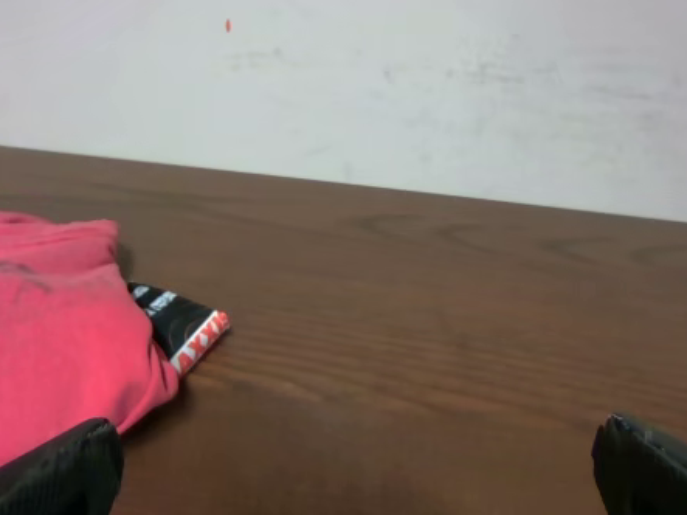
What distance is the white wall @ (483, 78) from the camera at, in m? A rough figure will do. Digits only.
0.53
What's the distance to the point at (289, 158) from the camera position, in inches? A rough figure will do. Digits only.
24
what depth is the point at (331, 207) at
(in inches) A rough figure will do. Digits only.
22
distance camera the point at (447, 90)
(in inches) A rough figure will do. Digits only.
21
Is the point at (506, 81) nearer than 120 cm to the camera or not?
Yes
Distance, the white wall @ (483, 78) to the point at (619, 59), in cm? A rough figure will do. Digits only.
14
